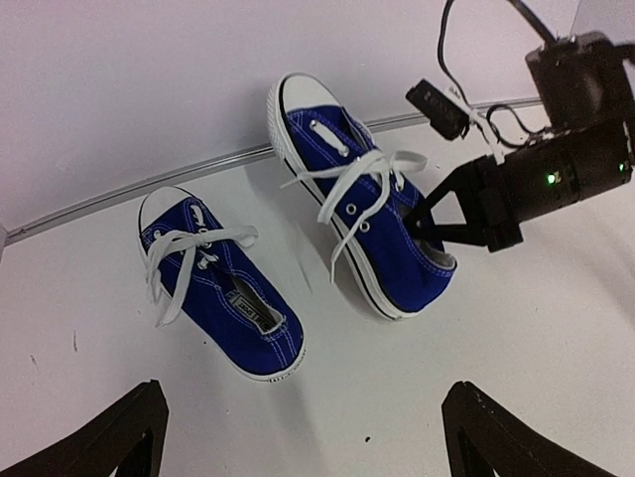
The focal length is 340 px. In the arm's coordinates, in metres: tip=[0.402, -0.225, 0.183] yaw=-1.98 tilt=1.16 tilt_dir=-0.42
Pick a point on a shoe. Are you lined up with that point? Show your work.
Shoe: at (194, 260)
Where the gripper would land if it went straight down: (307, 448)
Error right in the picture ≈ -0.094 m
Error up in the picture ≈ 0.140 m
Picture right, in the arm's axes = (cos(yaw), sin(yaw)) = (cos(-1.98), sin(-1.98)) = (-0.398, -0.917)
Picture up, in the arm's axes = (-sin(yaw), cos(yaw)) = (0.917, -0.398)
Move = error right × picture right + error up × picture up = -0.094 × (-0.398, -0.917) + 0.140 × (0.917, -0.398) = (0.166, 0.030) m
Target = tip + move = (0.402, -0.225) + (0.166, 0.030) = (0.568, -0.195) m
Length of the move = √(0.166² + 0.030²) = 0.169 m
Lined up (within 0.02 m)? 0.169 ≥ 0.02, so no
